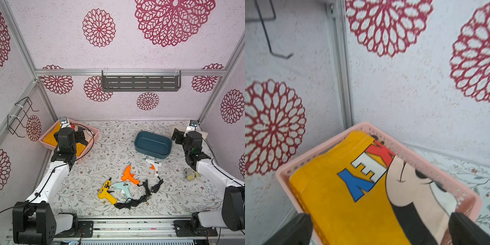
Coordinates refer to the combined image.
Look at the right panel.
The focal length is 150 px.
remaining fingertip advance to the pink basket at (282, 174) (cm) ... 18.6
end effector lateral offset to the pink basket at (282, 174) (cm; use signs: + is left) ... 21.1
